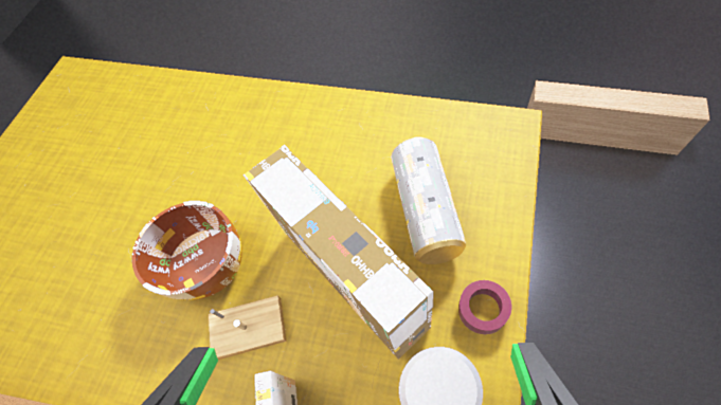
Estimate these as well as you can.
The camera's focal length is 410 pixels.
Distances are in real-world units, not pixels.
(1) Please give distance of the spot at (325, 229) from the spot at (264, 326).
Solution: 15.0 cm
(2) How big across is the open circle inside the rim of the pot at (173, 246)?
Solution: 9.4 cm
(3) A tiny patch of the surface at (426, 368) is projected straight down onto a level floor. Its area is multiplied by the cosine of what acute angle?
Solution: 0°
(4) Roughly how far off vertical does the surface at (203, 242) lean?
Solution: 90°
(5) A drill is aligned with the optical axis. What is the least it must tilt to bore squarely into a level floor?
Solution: 31°
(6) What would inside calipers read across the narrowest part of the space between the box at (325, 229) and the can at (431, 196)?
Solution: 3.4 cm
